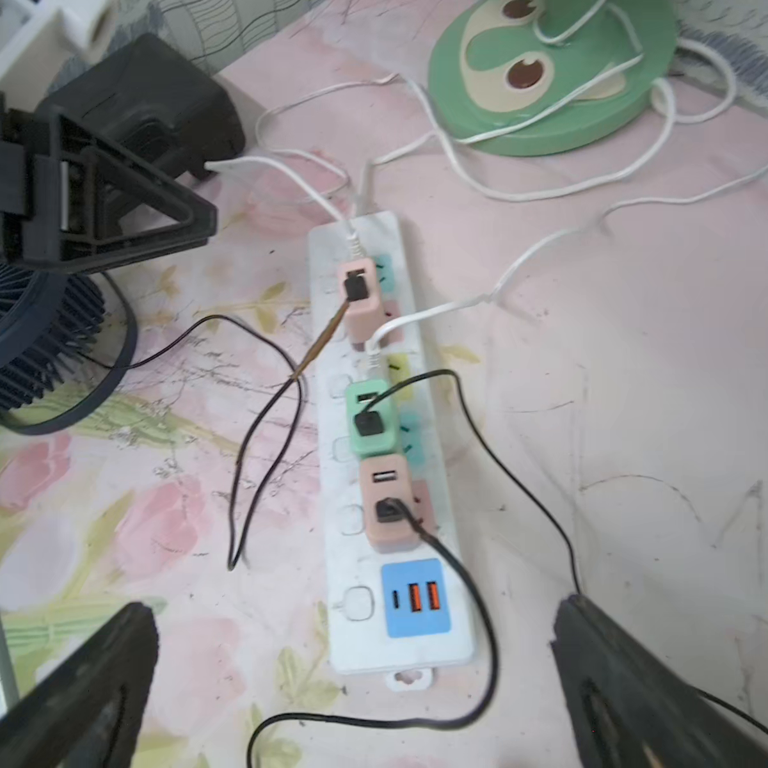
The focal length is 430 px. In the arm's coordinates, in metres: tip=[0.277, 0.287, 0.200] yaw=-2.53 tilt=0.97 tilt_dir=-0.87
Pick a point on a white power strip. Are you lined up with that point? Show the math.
White power strip: pixel (366, 649)
Where the gripper would land, going straight down: (392, 630)
Gap right in the picture ~ -0.014 m
Gap up in the picture ~ -0.008 m
Picture right, in the arm's axes = (cos(yaw), sin(yaw)) = (cos(-2.53), sin(-2.53)) = (-0.819, -0.574)
Picture up, in the arm's axes = (-sin(yaw), cos(yaw)) = (0.574, -0.819)
Move = gap right * picture right + gap up * picture up = -0.014 * (-0.819, -0.574) + (-0.008) * (0.574, -0.819) = (0.007, 0.015) m
New position = tip + move = (0.277, 0.287) + (0.007, 0.015) = (0.284, 0.302) m
Distance to move = sqrt(0.007**2 + 0.015**2) = 0.017 m
Lined up (within 0.02 m)? 0.017 < 0.02, so yes
